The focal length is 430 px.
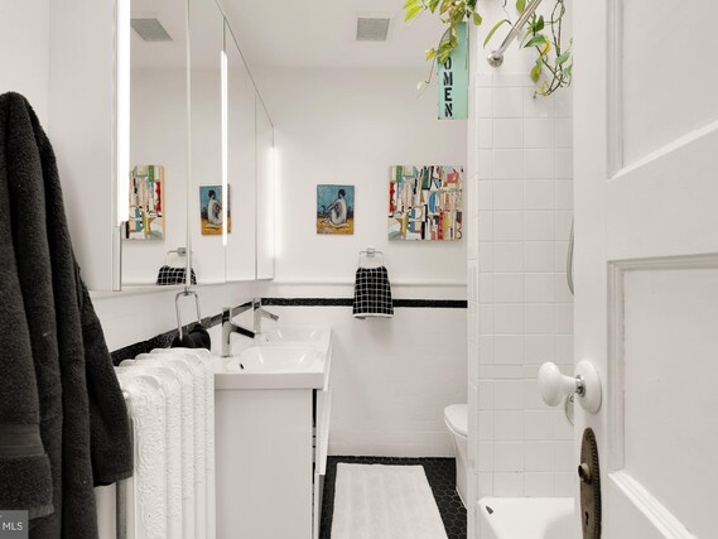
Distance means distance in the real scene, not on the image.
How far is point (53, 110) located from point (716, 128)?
43.0 inches

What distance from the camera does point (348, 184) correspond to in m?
2.92

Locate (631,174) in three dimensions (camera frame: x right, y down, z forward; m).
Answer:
(0.32, -0.11, 0.51)

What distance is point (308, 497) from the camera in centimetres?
143

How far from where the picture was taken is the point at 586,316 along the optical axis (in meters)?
0.64

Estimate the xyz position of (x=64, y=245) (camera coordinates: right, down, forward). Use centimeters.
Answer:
(-52, -4, 74)

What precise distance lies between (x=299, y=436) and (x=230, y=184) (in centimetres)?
110

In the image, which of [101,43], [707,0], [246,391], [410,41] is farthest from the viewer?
[410,41]

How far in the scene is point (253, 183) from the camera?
91.5 inches

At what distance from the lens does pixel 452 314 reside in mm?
2905

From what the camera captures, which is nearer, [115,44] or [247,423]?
[115,44]

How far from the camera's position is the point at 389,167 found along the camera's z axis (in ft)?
9.56

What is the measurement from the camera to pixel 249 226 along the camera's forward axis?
222 centimetres

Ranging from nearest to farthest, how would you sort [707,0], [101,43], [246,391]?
1. [707,0]
2. [101,43]
3. [246,391]

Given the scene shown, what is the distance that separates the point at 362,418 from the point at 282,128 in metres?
2.06

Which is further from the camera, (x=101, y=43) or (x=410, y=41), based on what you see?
(x=410, y=41)

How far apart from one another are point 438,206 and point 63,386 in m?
2.49

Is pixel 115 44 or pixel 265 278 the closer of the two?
pixel 115 44

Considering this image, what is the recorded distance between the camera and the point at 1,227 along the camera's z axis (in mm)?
643

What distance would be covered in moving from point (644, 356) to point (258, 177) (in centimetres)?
225

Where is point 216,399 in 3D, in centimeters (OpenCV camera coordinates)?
(-48, 44, 142)

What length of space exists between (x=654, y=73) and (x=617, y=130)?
0.09 meters

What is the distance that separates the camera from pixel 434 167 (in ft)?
9.50
